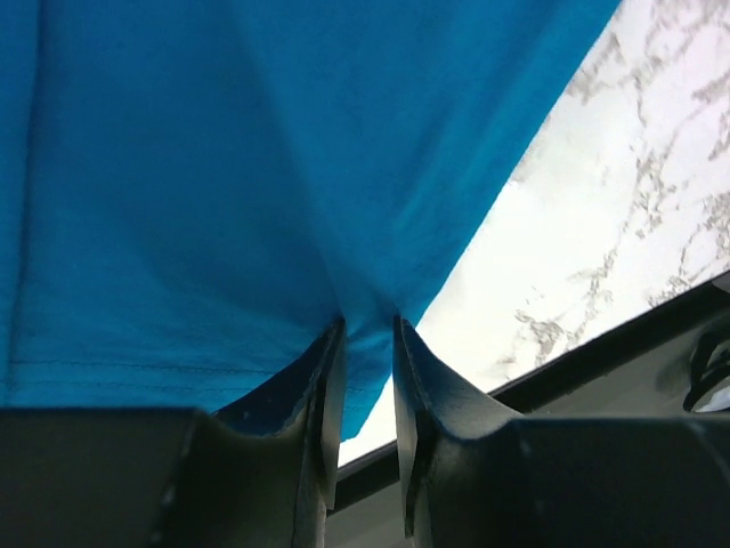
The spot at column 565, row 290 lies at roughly 18.8 cm from the camera.
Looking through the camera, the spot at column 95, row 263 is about 11.4 cm away.
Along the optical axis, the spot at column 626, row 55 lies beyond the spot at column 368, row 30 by 2.9 cm.
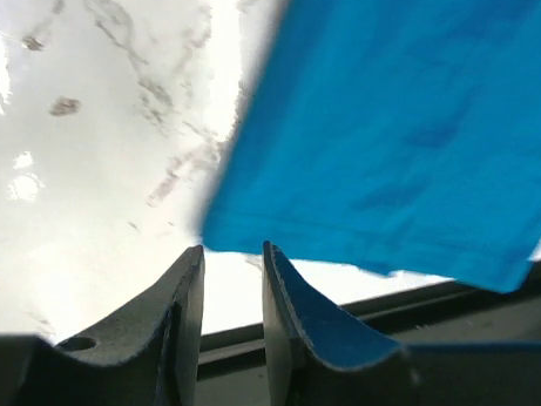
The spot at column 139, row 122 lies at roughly 18.3 cm from the camera.
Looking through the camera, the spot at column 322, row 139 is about 21.6 cm away.
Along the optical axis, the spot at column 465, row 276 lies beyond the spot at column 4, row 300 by 10.8 cm.
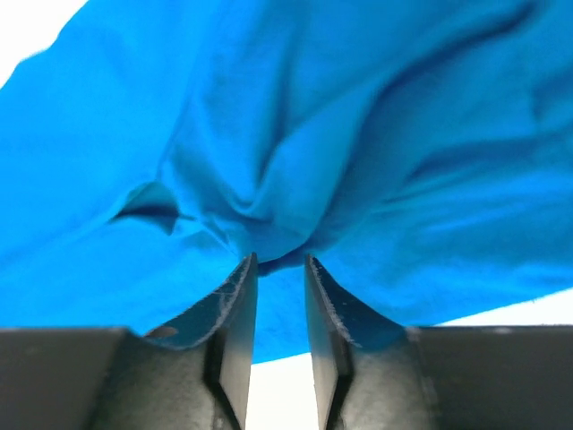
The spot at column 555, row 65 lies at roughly 12.1 cm from the camera.
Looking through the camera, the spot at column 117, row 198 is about 19.2 cm away.
